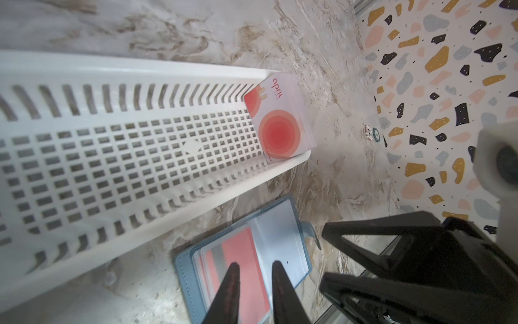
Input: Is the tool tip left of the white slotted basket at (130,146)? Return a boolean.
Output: False
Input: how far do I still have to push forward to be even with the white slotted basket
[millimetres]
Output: 77 mm.
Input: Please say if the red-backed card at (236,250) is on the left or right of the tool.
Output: Left.
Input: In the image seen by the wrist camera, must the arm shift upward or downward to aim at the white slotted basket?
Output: Up.
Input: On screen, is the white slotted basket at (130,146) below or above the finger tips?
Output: Above.
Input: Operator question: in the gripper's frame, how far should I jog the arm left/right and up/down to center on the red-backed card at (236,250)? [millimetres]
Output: Left 17 mm, then down 55 mm.
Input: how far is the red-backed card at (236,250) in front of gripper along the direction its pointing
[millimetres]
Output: 63 mm.
